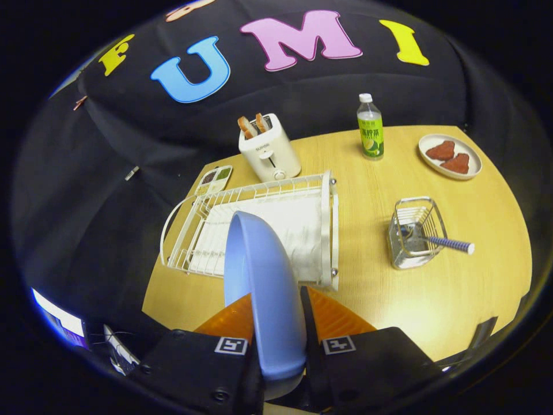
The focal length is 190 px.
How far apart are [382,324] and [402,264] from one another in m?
0.12

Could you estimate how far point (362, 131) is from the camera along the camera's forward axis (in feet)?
1.39

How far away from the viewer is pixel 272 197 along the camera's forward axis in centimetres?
51.1

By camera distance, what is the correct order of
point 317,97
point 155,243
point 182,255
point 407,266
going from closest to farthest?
point 407,266
point 182,255
point 317,97
point 155,243

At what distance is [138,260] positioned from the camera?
0.78 meters

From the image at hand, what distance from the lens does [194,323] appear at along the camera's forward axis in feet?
1.15

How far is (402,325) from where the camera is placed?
7.80 inches

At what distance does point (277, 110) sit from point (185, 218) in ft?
1.94

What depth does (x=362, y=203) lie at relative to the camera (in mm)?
399

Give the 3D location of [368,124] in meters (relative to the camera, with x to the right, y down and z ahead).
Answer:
(0.222, -0.238, 0.381)

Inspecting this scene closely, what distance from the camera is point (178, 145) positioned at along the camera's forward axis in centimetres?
83.0

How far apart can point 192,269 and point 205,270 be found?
5.3 centimetres

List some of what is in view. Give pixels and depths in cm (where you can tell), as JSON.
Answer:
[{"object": "blue plate", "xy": [262, 288], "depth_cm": 8.8}, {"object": "toaster", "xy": [268, 147], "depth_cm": 44.8}, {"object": "wire basket", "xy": [415, 230]}, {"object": "small plate", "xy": [450, 156]}, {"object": "white dish rack", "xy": [303, 223], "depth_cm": 41.8}, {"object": "desk", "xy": [432, 300], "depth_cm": 19.8}]

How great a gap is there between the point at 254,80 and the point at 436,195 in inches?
28.15

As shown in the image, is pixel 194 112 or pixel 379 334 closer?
pixel 379 334

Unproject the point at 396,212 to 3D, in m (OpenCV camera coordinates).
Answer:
(0.192, 0.007, 0.262)

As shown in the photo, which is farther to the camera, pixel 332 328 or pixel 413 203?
pixel 413 203

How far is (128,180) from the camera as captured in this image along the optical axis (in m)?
0.79
